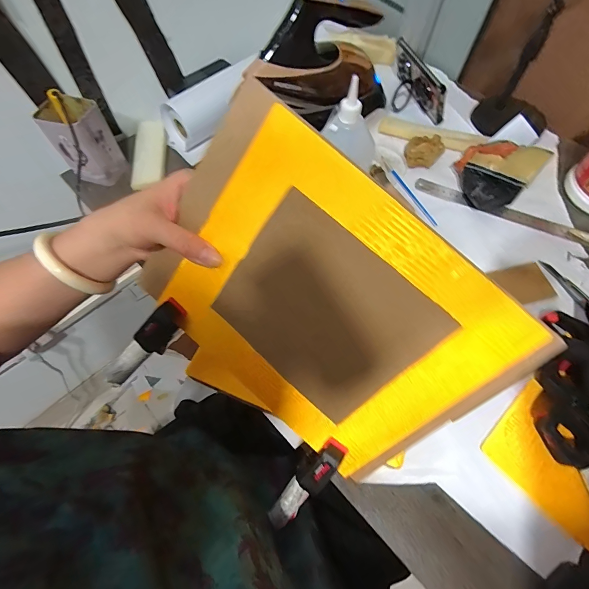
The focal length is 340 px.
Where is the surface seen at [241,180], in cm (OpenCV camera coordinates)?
(-4.1, -8.8, 26.3)

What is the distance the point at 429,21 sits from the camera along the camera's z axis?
0.682 meters

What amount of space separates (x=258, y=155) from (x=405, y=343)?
0.579ft

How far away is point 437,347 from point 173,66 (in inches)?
25.42

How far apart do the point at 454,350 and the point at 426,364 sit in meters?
0.022

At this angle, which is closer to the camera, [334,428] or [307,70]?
[334,428]

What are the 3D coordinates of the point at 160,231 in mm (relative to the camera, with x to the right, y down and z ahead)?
(-107, -50, 272)

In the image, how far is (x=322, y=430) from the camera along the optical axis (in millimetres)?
302

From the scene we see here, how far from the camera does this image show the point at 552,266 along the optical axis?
0.490 m

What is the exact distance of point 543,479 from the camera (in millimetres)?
371

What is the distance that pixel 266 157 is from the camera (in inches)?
10.05

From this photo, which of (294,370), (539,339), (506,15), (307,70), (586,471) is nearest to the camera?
(539,339)

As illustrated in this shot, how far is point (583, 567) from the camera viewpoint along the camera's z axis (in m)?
0.329

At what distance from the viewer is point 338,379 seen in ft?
0.907

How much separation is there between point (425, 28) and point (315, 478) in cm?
84.3

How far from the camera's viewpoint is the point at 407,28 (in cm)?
71.1

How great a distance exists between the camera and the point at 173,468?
268mm

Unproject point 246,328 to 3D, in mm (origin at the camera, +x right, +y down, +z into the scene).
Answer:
(-42, 30, 301)

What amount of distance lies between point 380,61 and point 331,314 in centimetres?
69.4

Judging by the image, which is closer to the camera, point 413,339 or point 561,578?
point 413,339

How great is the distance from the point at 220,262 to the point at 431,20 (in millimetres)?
734

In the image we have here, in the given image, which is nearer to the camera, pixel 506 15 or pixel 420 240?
pixel 420 240

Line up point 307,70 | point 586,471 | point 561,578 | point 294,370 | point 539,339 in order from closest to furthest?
point 539,339 < point 294,370 < point 561,578 < point 586,471 < point 307,70
